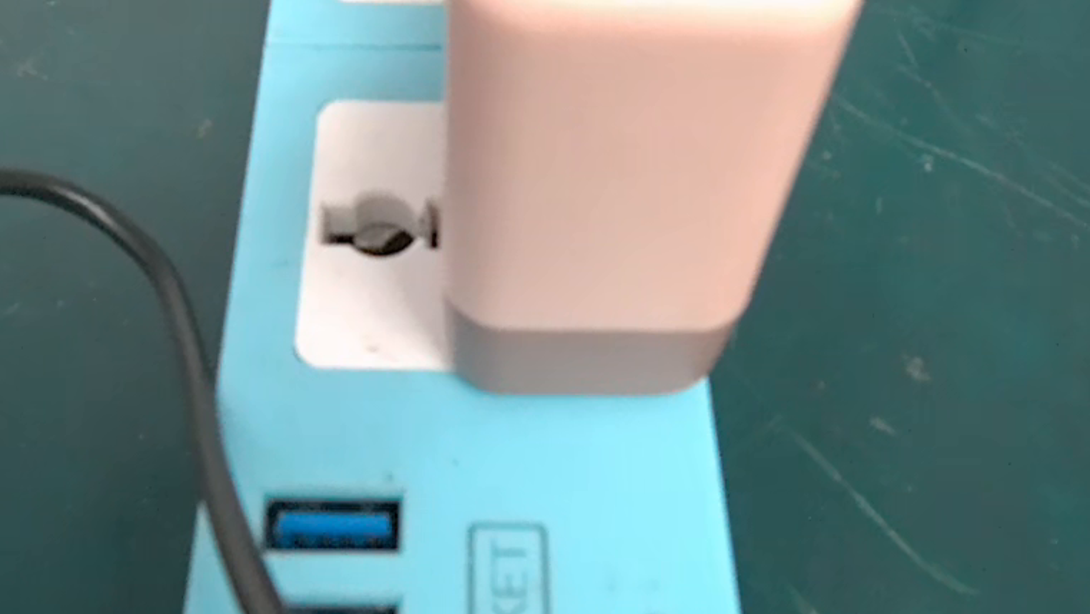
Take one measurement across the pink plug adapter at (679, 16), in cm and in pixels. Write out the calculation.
Real size ≈ 2.5 cm
Edges: (448, 14), (855, 18)
Apparent size = √((855 - 448)² + (18 - 14)²) = 407 px
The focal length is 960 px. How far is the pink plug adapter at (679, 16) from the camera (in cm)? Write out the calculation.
Depth = focal length · real size / apparent size = 960 · 2.5 / 407 = 5.9 cm
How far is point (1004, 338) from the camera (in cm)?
12.8
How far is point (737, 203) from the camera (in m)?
0.069
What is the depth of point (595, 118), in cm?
6.3
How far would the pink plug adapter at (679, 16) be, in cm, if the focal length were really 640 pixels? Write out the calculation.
Depth = focal length · real size / apparent size = 640 · 2.5 / 407 = 3.9 cm
